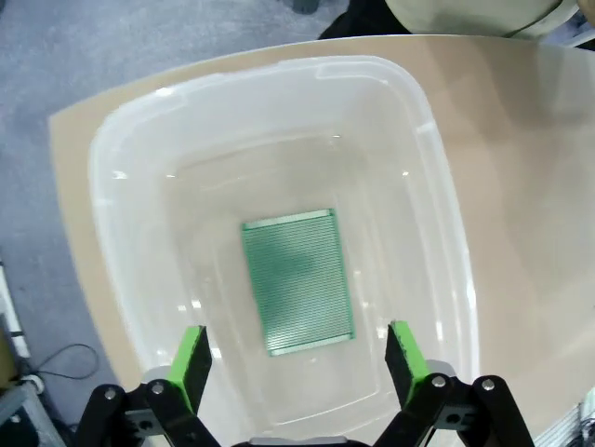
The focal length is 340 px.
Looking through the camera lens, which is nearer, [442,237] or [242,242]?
[442,237]

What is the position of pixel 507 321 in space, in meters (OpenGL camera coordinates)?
(0.244, -0.110, -0.329)

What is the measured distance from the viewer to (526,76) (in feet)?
1.070

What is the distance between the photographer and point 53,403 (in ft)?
3.425

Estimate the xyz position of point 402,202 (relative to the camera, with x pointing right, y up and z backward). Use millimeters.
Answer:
(80, 19, -251)

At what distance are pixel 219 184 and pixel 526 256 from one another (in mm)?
345

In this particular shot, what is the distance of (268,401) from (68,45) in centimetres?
147.0

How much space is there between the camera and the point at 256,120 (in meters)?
0.236

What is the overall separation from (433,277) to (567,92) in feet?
1.280

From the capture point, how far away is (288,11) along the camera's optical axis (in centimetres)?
114.2

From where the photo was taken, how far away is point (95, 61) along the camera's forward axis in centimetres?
102.6

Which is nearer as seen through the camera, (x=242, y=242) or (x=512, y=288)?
(x=242, y=242)

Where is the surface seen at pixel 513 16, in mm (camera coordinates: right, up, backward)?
(283, 277, -311)

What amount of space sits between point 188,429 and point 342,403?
0.846 ft

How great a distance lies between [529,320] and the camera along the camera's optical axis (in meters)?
0.337

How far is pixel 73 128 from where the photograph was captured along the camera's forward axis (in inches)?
9.71

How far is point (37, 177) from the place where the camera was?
1012 mm

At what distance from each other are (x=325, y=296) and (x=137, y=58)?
47.95 inches

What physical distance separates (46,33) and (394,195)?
157.7 cm

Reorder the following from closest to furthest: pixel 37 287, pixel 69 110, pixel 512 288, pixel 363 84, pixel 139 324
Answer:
pixel 139 324
pixel 363 84
pixel 69 110
pixel 512 288
pixel 37 287

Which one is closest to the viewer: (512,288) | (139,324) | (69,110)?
(139,324)

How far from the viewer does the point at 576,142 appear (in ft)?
1.137

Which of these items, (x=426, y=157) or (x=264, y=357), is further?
(x=264, y=357)
